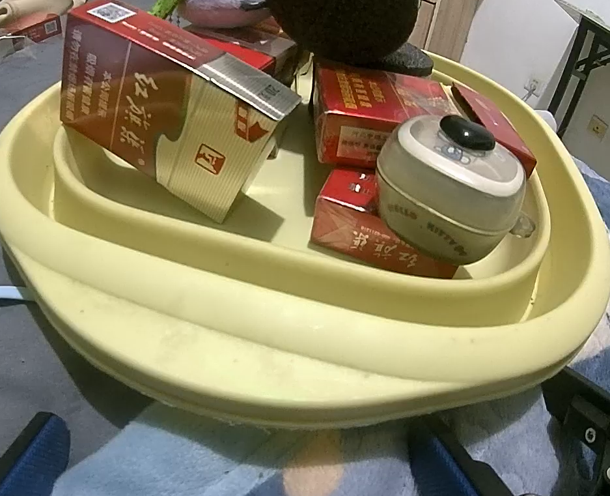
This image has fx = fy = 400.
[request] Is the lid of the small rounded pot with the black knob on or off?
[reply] On
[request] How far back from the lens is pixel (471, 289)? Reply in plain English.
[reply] In camera coordinates, pixel (471, 289) has a depth of 10.2 cm.
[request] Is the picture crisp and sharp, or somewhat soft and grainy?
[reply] Somewhat soft and grainy
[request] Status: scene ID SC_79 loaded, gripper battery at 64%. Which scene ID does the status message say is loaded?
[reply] The loaded scene ID is SC_79.
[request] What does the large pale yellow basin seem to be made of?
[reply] Plastic
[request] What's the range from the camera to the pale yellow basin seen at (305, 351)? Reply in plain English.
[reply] The photo places the pale yellow basin seen at (305, 351) at a depth of 7.3 cm.
